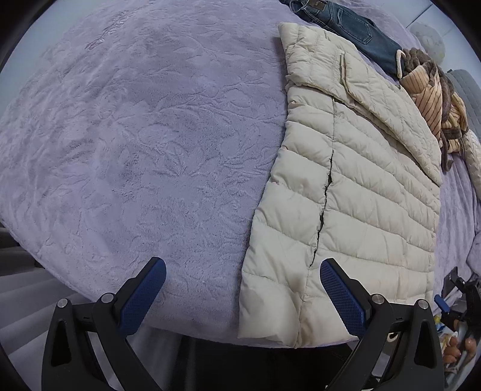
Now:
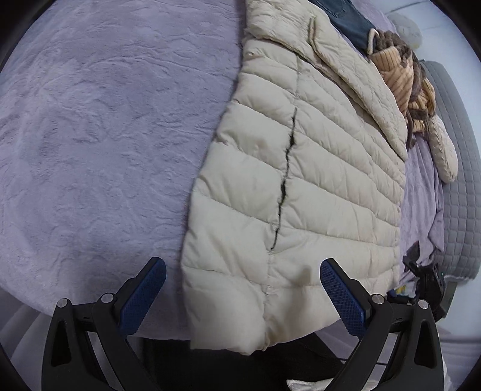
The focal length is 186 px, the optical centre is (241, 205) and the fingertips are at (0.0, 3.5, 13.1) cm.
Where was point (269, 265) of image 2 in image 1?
[307, 278]
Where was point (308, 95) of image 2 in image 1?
[343, 137]
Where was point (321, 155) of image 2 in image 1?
[354, 190]
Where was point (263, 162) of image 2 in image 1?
[306, 198]
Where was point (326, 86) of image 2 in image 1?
[359, 124]
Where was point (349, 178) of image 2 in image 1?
[380, 208]
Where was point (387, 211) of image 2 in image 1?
[420, 237]
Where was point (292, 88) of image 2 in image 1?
[329, 132]
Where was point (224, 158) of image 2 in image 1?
[277, 195]
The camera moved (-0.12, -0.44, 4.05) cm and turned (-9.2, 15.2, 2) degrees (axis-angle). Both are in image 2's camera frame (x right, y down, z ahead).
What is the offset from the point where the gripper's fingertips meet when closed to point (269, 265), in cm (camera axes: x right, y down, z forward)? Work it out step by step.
Match in image 1: (307, 278)
Lens distortion: too large to triangulate
Estimated depth ≈ 11.9 cm
Right of the camera ≈ 1.8 cm
Down from the camera ≈ 4.0 cm
From the fingertips = (right, down, depth) - fingertips = (1.8, 4.0, 11.9) - (0.0, 3.5, 13.1) = (1.8, 0.5, -1.2) cm
Would closing now pinch that exact spot? yes
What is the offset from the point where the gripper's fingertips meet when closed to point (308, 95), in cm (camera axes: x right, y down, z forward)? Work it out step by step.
Match in image 1: (343, 137)
Lens distortion: too large to triangulate
Estimated depth ≈ 15.7 cm
Right of the camera ≈ 6.8 cm
Down from the camera ≈ -11.2 cm
From the fingertips = (right, down, depth) - fingertips = (6.8, -11.2, 15.7) - (0.0, 3.5, 13.1) = (6.8, -14.7, 2.6) cm
Would closing now pinch that exact spot? no
